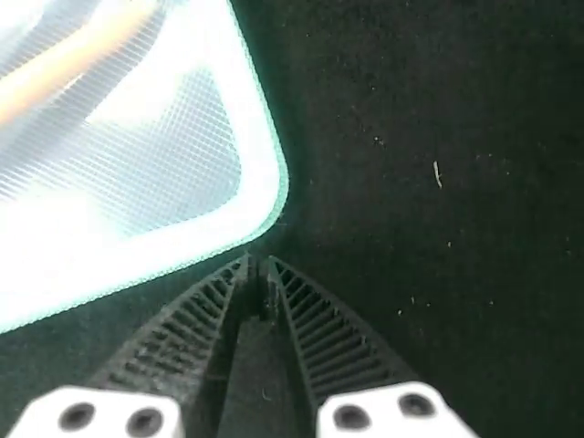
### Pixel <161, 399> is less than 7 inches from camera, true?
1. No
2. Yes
2

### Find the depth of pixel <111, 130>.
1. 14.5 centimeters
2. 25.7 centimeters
1

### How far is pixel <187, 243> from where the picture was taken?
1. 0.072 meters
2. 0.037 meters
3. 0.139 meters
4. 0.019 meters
3

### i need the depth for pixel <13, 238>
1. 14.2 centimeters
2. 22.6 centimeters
1

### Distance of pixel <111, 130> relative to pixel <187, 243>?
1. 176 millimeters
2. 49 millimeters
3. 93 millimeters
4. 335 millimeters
2

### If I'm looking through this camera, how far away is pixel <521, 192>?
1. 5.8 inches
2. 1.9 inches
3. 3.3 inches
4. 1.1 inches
1

